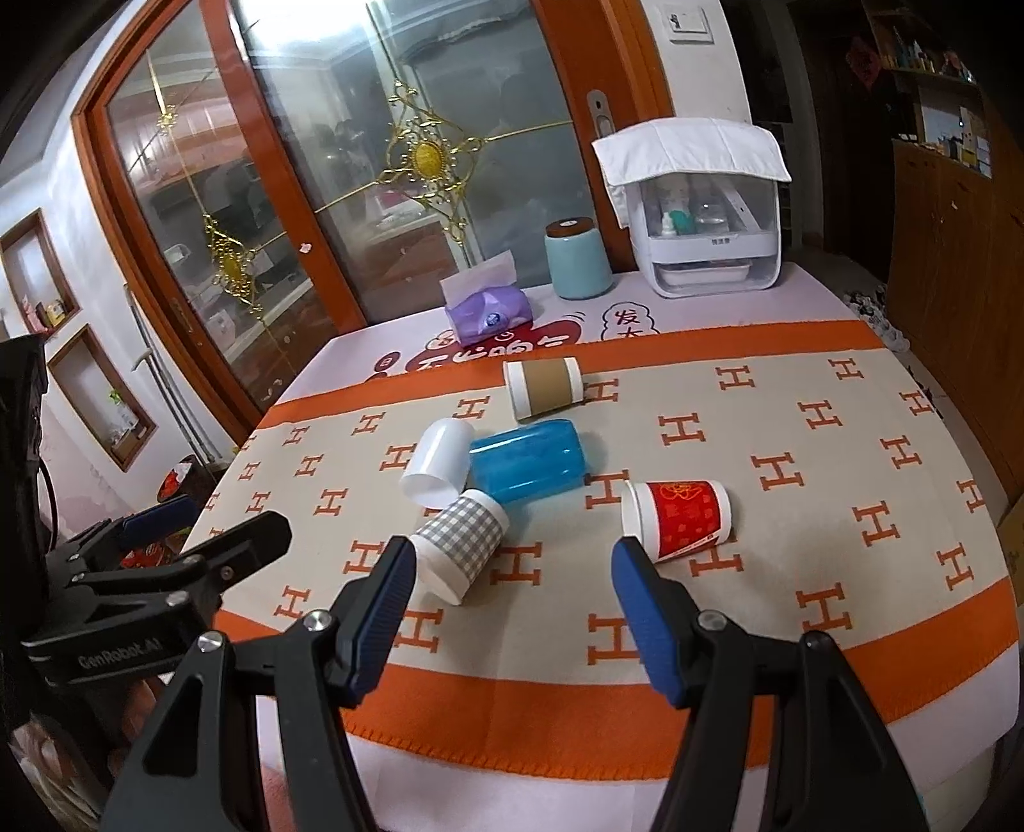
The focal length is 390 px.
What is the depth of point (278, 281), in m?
0.892
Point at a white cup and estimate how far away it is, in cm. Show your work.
Location: (437, 463)
Edges: (422, 506), (462, 419)
Apparent span = √((462 - 422)² + (506 - 419)²) = 96 px
Actual span ≈ 10.2 cm
Distance = focal length × actual span / apparent span = 390 × 10.2 / 96 = 41.4 cm
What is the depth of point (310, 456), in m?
0.553
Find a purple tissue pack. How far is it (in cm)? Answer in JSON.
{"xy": [490, 314], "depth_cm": 62.2}
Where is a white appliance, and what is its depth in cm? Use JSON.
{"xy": [704, 224], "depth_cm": 48.6}
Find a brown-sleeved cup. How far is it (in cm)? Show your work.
Location: (544, 388)
Edges: (509, 392), (583, 382)
Apparent span = √((583 - 509)² + (392 - 382)²) = 75 px
Actual span ≈ 8.3 cm
Distance = focal length × actual span / apparent span = 390 × 8.3 / 75 = 43.2 cm
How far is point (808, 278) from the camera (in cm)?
53.4
